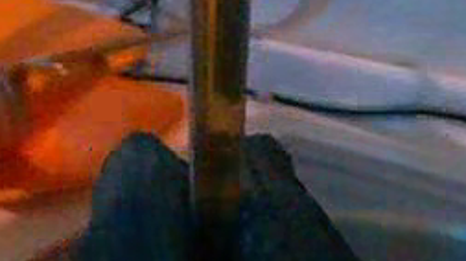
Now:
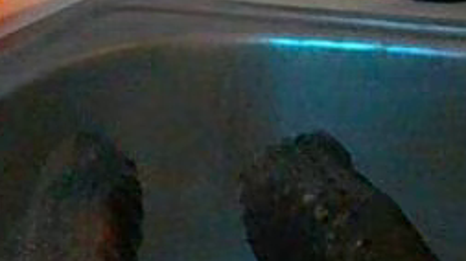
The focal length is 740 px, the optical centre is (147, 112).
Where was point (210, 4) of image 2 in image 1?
[398, 171]
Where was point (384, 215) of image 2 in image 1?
on the gripper
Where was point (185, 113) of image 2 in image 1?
out of view
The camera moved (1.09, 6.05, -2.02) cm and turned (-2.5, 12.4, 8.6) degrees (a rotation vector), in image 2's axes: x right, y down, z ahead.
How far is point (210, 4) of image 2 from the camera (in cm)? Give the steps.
Match in image 1: (398, 171)
Lens distortion: small
Without the rotation = (398, 171) rotated by (2.5, -12.4, -8.6) degrees = (233, 112)
Parallax in y = 112 − 4 = 108 px
Pixels from centre = 112 − 112 = 0 px
Depth = (focal length × move down − pixels from centre × move ahead) ÷ parallax = (740 × 6.05 − 0 × (-2.02)) ÷ 108 = (4477 − 0) ÷ 108 = 4477 ÷ 108 = 41.5 cm
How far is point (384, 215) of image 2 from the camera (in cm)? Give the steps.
Match in image 1: it moves with the camera, so can't triangulate
Depth ≈ 7.7 cm
